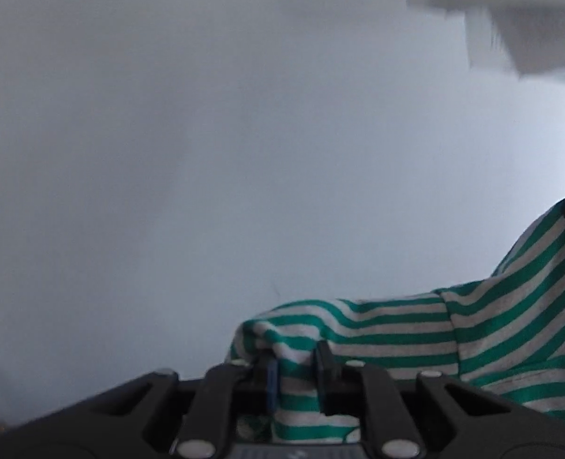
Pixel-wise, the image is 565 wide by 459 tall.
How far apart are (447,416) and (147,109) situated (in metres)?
0.538

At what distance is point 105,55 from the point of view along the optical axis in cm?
45.1

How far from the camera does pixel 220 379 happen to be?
0.294ft

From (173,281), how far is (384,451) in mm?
554

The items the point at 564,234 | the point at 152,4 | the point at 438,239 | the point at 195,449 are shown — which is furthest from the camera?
the point at 438,239

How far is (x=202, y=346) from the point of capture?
60.5cm

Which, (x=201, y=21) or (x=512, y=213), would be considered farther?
(x=512, y=213)

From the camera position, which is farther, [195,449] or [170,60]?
[170,60]

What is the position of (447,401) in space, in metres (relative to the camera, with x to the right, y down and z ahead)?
(0.041, 0.042, 0.072)

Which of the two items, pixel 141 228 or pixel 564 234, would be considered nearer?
pixel 564 234

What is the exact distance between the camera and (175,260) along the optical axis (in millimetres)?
558

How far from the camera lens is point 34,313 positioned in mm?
546

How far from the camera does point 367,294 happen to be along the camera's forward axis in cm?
61.6

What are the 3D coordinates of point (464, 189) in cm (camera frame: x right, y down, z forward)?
(33.5, -8.1, 58.2)

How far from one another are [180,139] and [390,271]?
0.423 metres

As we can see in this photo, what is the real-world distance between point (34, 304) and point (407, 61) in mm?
804

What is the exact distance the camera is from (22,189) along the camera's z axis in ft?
1.588

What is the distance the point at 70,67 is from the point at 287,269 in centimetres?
50.9

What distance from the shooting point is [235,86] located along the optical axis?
0.494 meters

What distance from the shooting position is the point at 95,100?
1.539 ft

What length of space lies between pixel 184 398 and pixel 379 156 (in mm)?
526

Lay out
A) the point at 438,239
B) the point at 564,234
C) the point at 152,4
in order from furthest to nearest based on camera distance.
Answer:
the point at 438,239 → the point at 152,4 → the point at 564,234

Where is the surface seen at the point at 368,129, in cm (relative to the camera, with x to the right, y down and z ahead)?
(13.6, -16.3, 53.5)
